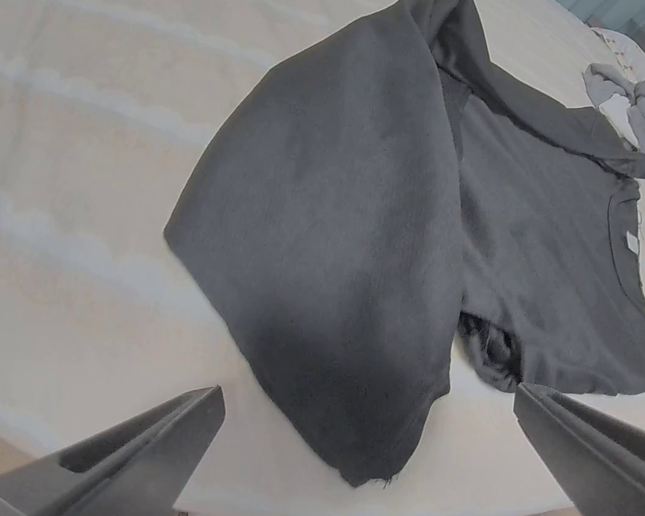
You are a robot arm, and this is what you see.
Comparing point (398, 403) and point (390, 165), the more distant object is point (390, 165).
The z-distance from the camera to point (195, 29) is 7 inches.
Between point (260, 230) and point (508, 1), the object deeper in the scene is point (508, 1).
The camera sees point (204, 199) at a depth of 5 inches.
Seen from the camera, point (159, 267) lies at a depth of 5 inches.
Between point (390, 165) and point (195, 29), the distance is 6 inches.
